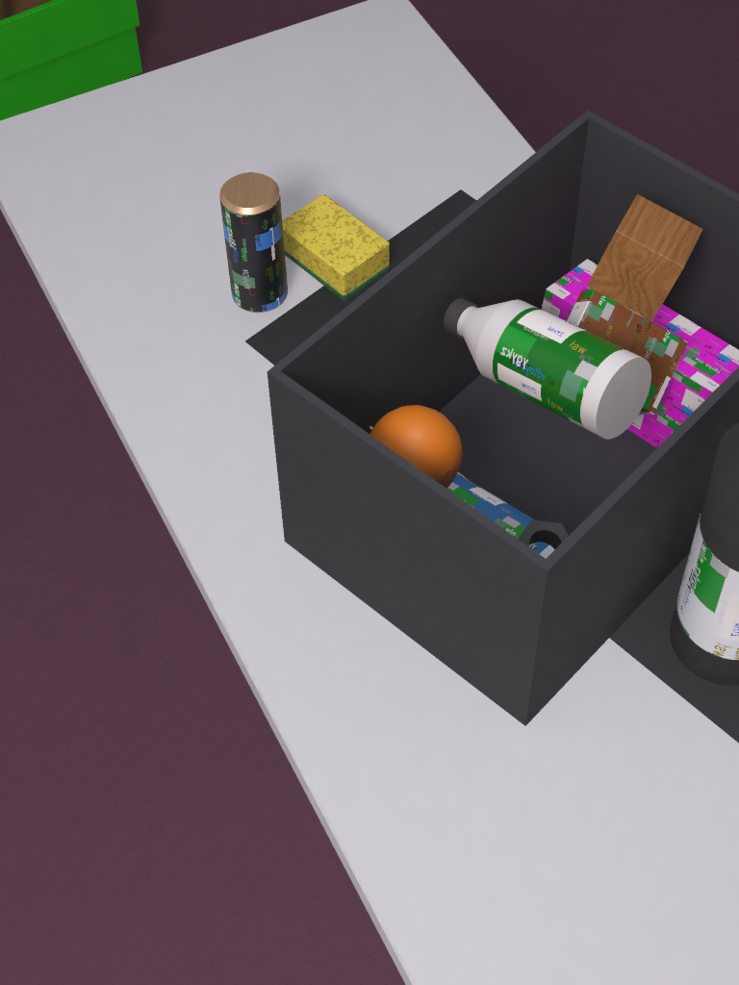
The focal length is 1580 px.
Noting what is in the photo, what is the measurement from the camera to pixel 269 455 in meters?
1.382

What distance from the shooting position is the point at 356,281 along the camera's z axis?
1479 mm

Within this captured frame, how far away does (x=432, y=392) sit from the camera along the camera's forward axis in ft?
4.498

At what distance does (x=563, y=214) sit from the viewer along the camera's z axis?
1.373 m

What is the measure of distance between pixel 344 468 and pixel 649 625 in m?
0.297

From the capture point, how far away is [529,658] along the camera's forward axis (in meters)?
1.144

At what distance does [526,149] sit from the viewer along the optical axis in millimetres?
1607

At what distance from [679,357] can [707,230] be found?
0.106m

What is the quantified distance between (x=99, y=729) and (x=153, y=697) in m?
0.089

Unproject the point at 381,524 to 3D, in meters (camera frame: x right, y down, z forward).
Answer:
(0.009, 0.024, 1.176)

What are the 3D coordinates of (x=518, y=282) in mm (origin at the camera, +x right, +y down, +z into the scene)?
(130, -184, 1379)

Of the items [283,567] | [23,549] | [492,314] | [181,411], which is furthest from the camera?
[23,549]

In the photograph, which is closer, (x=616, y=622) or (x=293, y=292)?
(x=616, y=622)

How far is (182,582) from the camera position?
2.400 m

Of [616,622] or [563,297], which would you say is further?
[563,297]

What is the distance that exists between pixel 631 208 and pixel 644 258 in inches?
1.88

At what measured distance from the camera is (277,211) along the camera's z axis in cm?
139.2
